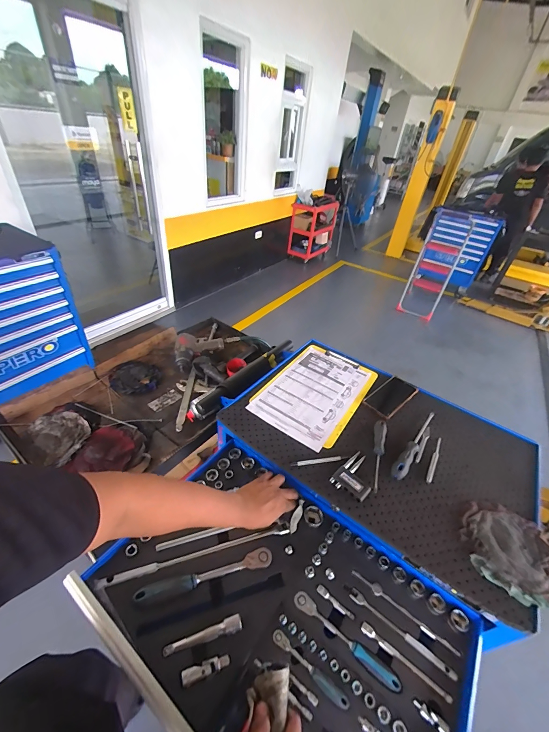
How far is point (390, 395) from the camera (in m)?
0.84
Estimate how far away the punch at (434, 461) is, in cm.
69.3
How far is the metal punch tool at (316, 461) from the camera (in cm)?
67.3
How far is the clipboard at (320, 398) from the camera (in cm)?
83.3
